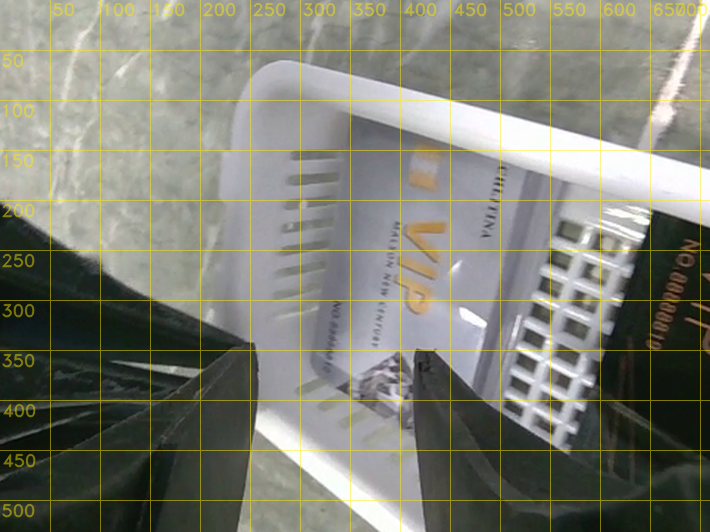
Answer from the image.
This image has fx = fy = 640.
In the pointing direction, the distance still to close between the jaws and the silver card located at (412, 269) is 33 millimetres.
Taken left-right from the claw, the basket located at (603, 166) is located 48 millimetres right.
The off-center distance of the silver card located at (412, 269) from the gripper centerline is 21 millimetres right.
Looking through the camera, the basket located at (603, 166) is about 109 millimetres away.
